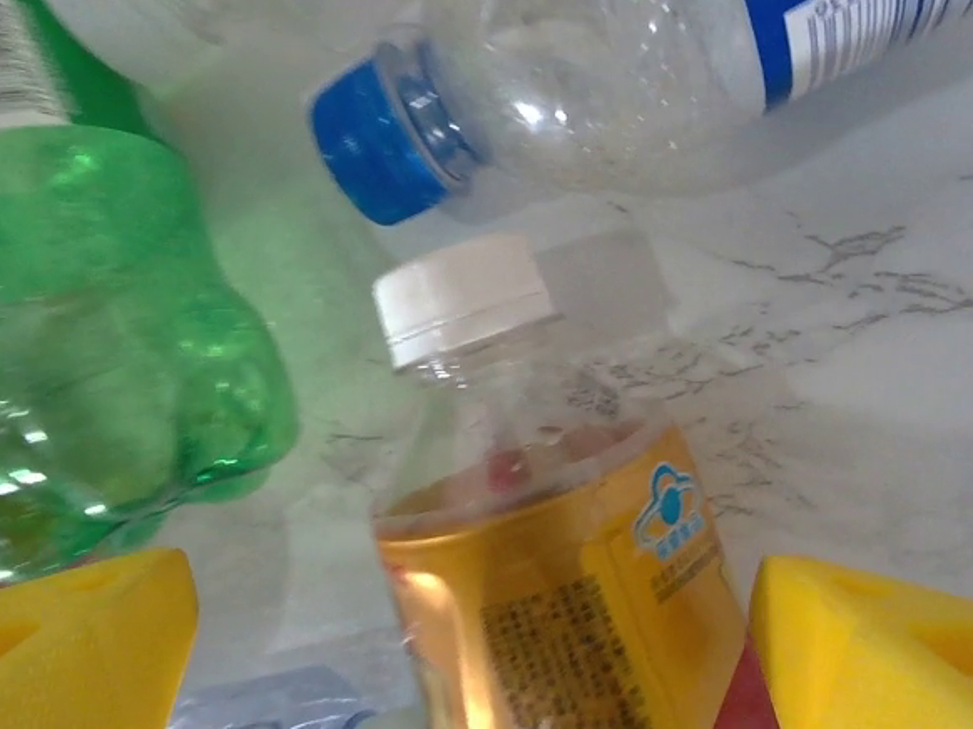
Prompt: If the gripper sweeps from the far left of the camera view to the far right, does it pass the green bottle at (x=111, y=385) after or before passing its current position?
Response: Before

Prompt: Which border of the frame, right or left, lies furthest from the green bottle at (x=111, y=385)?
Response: Right

